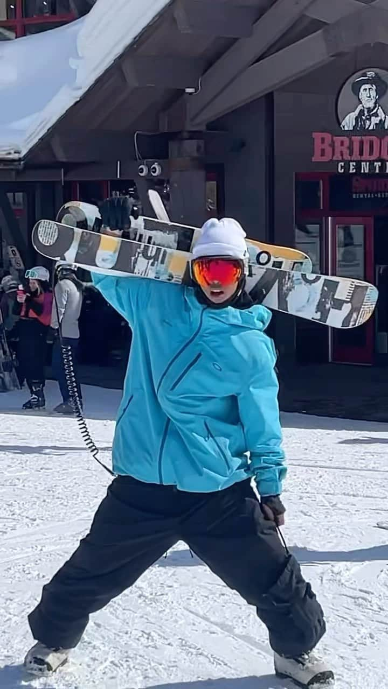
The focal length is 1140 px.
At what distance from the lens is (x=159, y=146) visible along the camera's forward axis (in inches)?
435

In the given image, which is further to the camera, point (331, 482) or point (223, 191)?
point (223, 191)

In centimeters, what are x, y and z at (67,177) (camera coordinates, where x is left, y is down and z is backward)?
(147, -193, -1319)

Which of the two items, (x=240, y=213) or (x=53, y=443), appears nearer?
(x=53, y=443)

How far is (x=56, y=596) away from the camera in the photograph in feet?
12.7

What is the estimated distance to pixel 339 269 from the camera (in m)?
15.2

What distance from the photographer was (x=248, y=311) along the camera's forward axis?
3.82 m

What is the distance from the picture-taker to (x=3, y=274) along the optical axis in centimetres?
1534

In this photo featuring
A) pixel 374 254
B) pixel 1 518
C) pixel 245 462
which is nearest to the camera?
pixel 245 462

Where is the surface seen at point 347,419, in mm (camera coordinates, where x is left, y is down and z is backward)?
(-1397, 680, -10359)

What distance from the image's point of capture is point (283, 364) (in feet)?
46.8

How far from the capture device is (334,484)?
288 inches

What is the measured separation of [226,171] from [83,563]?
955 centimetres

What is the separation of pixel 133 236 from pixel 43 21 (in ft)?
46.6

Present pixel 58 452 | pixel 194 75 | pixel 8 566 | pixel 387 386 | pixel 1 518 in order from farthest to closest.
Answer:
pixel 387 386
pixel 194 75
pixel 58 452
pixel 1 518
pixel 8 566

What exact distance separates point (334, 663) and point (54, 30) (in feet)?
45.9

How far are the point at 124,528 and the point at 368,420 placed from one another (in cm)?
670

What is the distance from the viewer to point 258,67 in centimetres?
1030

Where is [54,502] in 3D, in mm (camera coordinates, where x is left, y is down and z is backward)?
(830, 939, -6750)

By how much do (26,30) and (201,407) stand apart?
48.9ft

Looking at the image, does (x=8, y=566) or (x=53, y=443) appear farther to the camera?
(x=53, y=443)

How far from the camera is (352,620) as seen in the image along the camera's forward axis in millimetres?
4684

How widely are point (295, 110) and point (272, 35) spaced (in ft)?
10.2
